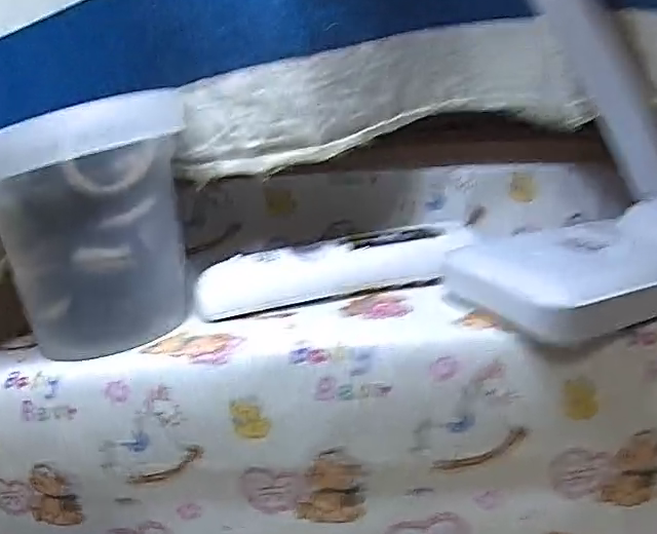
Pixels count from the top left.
What's the spatial distance between the surface at (358,277) and the surface at (492,158)?
A. 4 inches
B. 8 inches

A. 4 inches

how far apart the surface at (126,46) and the surface at (464,335)
A. 8 inches
B. 18 inches

A. 8 inches

How far is the surface at (464,335) from where the picture was taken?
A. 9 inches
B. 45 inches
C. 20 inches

A. 9 inches

the camera and the surface at (358,277) more than 20 inches apart?
A. Yes
B. No

B. No

Along the viewing direction, how far away is the surface at (492,158)?
A. 21 inches
B. 13 inches

B. 13 inches

distance from camera to the surface at (554,120)?
A. 3 inches
B. 11 inches
C. 21 inches
D. 6 inches

B. 11 inches

Given the surface at (47,250) and the surface at (543,161), return the one farther from the camera.
A. the surface at (543,161)
B. the surface at (47,250)

A. the surface at (543,161)

At what distance from the camera does the surface at (126,46) appear?
A. 24 inches
B. 48 inches
C. 11 inches

C. 11 inches

